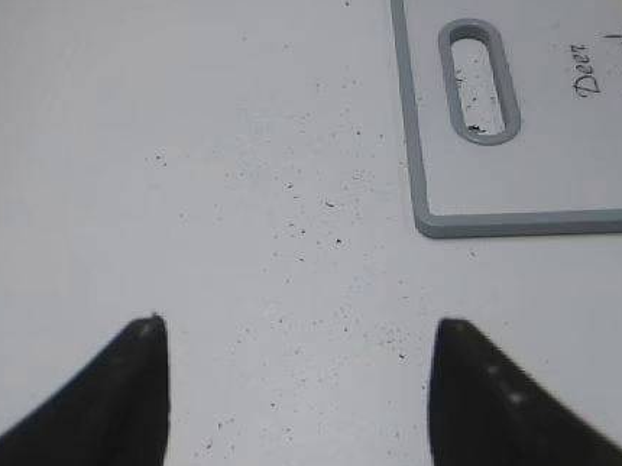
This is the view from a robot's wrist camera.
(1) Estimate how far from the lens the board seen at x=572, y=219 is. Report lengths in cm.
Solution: It's roughly 38.1 cm from the lens.
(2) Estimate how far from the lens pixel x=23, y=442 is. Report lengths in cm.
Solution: It's roughly 8.0 cm from the lens.
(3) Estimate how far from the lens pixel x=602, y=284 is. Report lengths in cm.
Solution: It's roughly 36.8 cm from the lens.
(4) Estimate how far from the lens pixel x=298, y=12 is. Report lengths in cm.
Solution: It's roughly 50.7 cm from the lens.
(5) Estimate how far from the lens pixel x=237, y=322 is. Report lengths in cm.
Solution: It's roughly 37.2 cm from the lens.
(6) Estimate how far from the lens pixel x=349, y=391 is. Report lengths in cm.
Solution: It's roughly 34.7 cm from the lens.
